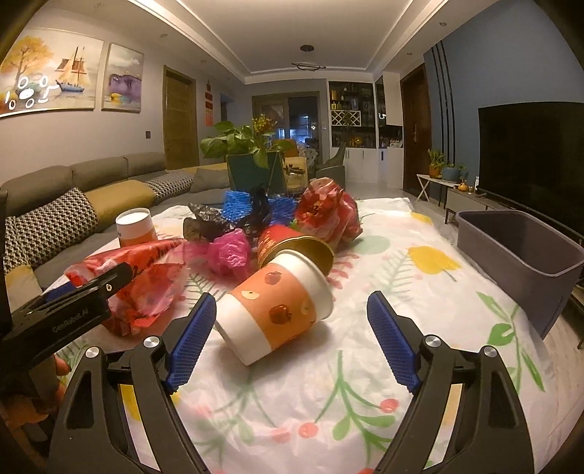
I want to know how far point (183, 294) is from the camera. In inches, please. 9.2 in
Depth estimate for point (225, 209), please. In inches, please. 14.7 in
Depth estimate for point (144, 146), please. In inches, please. 78.5 in
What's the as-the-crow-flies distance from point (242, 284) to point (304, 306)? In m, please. 0.050 m
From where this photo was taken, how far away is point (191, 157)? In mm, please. 3090 mm
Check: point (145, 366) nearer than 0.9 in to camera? no
